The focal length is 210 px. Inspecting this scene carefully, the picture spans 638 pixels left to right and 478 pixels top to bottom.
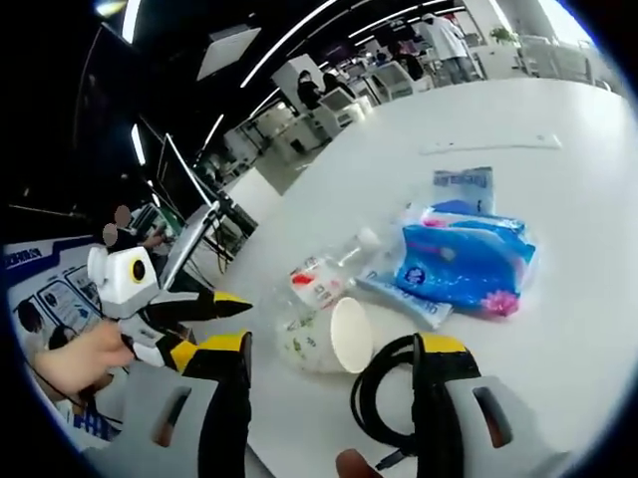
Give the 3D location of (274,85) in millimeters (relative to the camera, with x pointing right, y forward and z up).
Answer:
(-1389, 4090, 4004)

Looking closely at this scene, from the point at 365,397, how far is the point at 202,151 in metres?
5.358

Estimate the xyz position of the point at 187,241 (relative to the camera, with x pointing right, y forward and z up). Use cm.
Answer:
(-34.5, 43.0, 0.4)

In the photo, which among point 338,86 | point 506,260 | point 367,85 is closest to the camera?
point 506,260

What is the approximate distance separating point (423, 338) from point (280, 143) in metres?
5.012

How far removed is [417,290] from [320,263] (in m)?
0.111

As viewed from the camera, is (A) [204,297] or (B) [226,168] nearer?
(A) [204,297]

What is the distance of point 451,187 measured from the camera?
0.831 ft

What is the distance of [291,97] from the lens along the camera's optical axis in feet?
13.926

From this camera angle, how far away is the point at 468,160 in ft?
0.914

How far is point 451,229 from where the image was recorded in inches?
6.66

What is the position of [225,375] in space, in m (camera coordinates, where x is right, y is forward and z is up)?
(-0.041, 0.063, -0.052)

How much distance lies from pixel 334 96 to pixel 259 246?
101.92 inches

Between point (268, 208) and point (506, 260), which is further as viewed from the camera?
point (268, 208)

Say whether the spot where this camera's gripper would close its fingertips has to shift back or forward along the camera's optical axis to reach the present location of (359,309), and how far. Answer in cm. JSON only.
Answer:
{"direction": "forward", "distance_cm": 8.0}

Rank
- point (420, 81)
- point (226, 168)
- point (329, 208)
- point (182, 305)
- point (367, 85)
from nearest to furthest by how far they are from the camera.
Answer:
point (182, 305), point (329, 208), point (420, 81), point (367, 85), point (226, 168)

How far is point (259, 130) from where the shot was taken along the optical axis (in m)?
4.376

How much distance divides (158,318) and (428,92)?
108.2 cm

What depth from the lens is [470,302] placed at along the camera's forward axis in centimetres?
15.0

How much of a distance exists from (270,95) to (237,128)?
3.952 ft

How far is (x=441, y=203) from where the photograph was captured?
0.798ft

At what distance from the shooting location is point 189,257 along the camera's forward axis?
427mm

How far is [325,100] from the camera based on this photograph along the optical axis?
7.701ft

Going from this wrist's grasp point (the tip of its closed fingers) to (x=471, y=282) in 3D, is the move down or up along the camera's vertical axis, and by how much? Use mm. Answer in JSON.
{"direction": "up", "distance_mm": 19}

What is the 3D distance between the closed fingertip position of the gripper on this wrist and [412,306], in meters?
0.083

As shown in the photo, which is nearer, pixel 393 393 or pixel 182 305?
pixel 393 393

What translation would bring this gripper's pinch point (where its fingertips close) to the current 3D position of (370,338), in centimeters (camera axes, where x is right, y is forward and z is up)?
(3.1, 7.0, -4.2)
